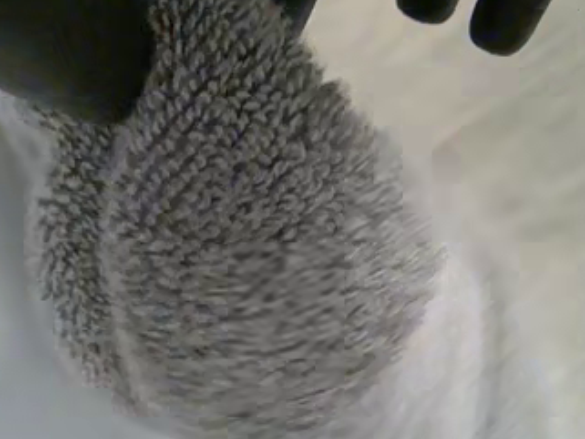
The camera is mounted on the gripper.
<question>Range to pixel (547, 312)? (Unit: cm) Tell me briefly.</question>
<answer>67.3 centimetres, roughly.</answer>
<question>For this image, determine the depth of pixel (556, 257). (Unit: cm) Tell me briefly.</question>
<answer>About 67.2 centimetres.</answer>
<question>What's the depth of pixel (543, 226) in this frame? (Unit: cm) Tell me briefly.</question>
<answer>Around 67.9 centimetres.</answer>
<question>Length of the straight line joining pixel (553, 166) and pixel (431, 163)? (Unit: cm) Tell me briefly.</question>
<answer>About 11.4 centimetres apart.</answer>
<question>How far is pixel (534, 172) from where the picture was taken? (Unit: cm) Tell me briefly.</question>
<answer>It's roughly 68.5 centimetres from the lens.</answer>
<question>is pixel (414, 55) closer than 40 centimetres to the camera</question>
<answer>No</answer>
